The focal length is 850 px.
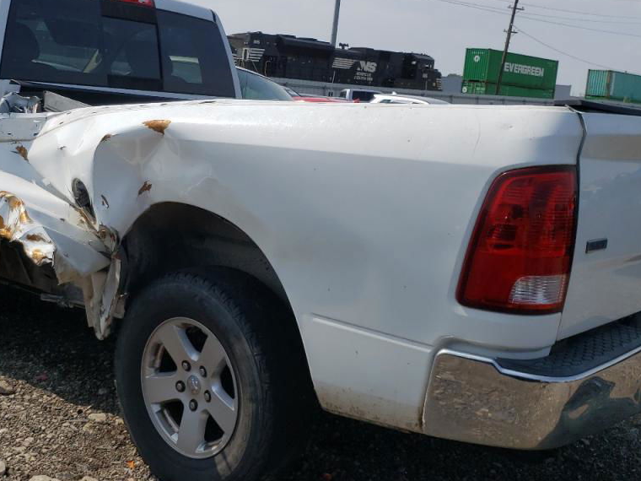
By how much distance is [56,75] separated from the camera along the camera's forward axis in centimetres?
422

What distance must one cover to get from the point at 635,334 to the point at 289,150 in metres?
1.23

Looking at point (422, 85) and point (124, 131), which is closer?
point (124, 131)

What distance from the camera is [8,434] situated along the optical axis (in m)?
3.49

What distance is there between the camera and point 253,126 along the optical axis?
9.16ft

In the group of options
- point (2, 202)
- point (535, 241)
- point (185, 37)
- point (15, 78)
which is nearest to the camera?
point (535, 241)

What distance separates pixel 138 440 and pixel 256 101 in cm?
133

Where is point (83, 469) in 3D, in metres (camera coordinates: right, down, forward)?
(-0.92, 0.89, 3.25)

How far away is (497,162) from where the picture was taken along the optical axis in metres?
2.32

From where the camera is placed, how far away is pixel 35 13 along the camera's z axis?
418 cm

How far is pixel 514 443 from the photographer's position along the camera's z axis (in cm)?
240

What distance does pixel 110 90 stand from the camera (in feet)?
14.3

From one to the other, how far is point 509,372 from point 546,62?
55.2 metres

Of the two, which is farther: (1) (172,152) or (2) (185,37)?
(2) (185,37)

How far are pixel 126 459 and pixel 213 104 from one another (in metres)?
1.45

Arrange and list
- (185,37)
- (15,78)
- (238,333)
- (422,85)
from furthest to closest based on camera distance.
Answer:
(422,85)
(185,37)
(15,78)
(238,333)

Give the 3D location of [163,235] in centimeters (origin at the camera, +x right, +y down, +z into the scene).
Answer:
(-62, -2, 333)

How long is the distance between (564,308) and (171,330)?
134cm

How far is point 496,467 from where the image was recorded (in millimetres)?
3614

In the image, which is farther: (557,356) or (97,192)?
(97,192)

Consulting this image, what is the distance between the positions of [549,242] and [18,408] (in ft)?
8.25

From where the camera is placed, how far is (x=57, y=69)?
13.9ft

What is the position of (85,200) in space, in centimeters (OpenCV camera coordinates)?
(-91, -16, 325)
